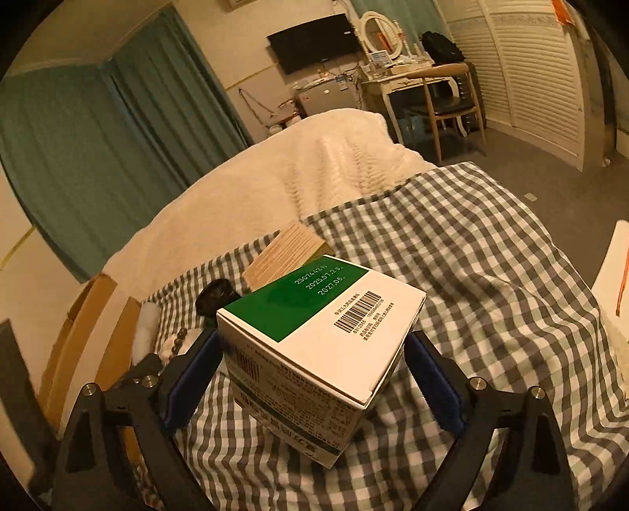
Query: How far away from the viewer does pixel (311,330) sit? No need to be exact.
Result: 10 cm, roughly.
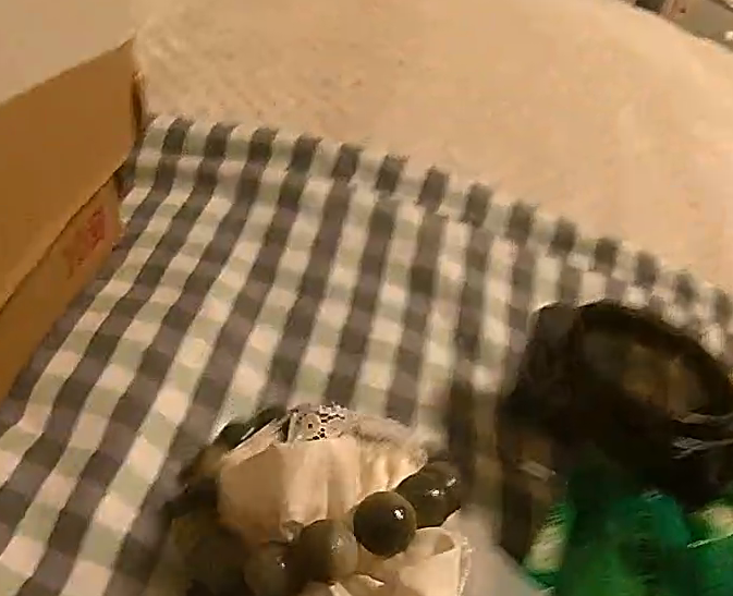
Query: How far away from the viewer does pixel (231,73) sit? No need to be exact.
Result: 32 cm, roughly.
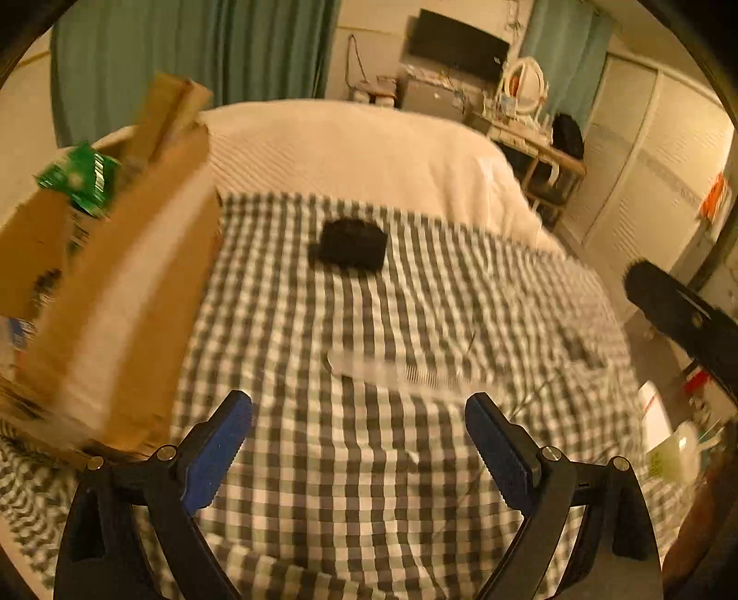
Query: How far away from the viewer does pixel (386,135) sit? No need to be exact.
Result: 44 cm, roughly.
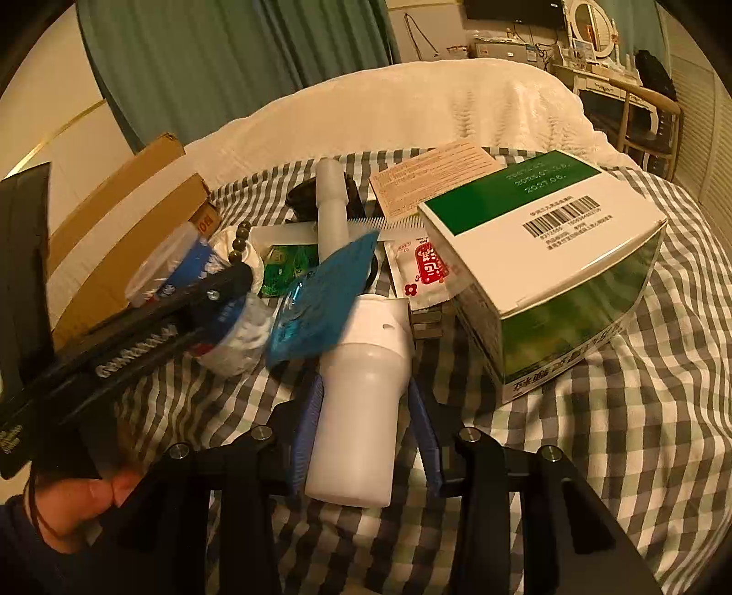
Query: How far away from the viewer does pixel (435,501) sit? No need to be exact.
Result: 10 cm, roughly.
